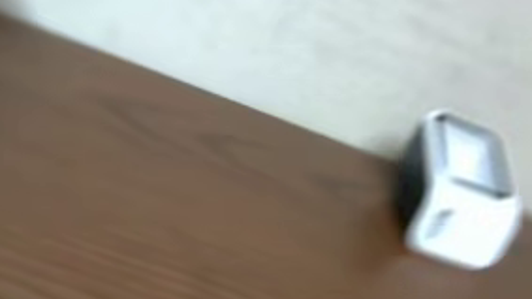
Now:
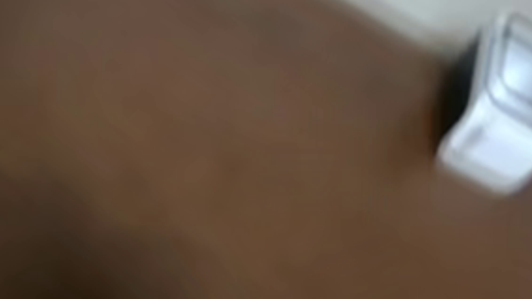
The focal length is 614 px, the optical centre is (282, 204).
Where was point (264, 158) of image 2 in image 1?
[236, 263]
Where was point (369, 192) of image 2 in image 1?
[350, 284]
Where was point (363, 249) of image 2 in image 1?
out of view
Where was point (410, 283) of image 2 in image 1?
out of view
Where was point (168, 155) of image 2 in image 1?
[134, 269]
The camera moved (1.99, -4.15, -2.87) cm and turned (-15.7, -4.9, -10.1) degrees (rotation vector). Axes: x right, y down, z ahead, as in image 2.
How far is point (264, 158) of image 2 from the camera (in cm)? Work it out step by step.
Match in image 1: (236, 263)
Lens distortion: small
With the camera's turn undone = (236, 263) rotated by (15.7, 4.9, 10.1) degrees = (294, 90)
Parallax in y = 90 − 158 = -68 px
Pixels from centre = 90 − 204 = -114 px
Depth = (focal length × move down − pixels from centre × move ahead) / parallax = (614 × (-4.15) − (-114) × (-2.87)) / (-68) = (-2548.1 − 327.18) / (-68) = -2875.28 / (-68) = 42.3 cm
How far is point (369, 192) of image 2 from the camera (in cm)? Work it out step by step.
Match in image 1: (350, 284)
Lens distortion: small
With the camera's turn undone = (350, 284) rotated by (15.7, 4.9, 10.1) degrees = (403, 131)
Parallax in y = 131 − 192 = -61 px
Pixels from centre = 131 − 204 = -73 px
Depth = (focal length × move down − pixels from centre × move ahead) / parallax = (614 × (-4.15) − (-73) × (-2.87)) / (-61) = (-2548.1 − 209.51) / (-61) = -2757.61 / (-61) = 45.2 cm
